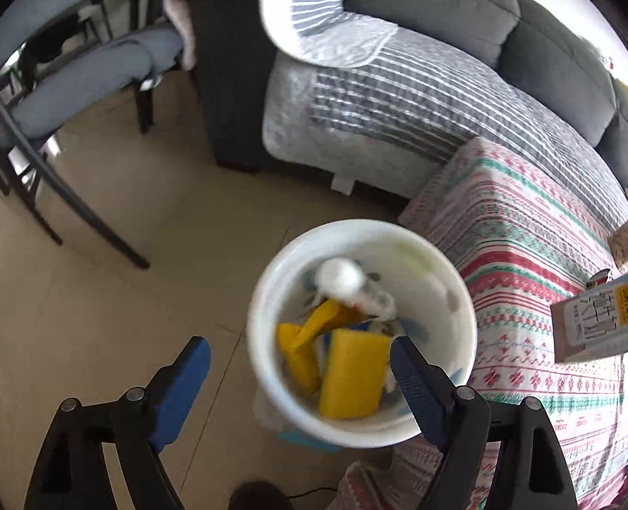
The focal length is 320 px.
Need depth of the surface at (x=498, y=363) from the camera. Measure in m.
0.176
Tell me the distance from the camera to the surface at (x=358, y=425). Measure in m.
0.175
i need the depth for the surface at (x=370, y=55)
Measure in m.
0.334
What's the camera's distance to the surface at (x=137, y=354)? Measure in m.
0.418
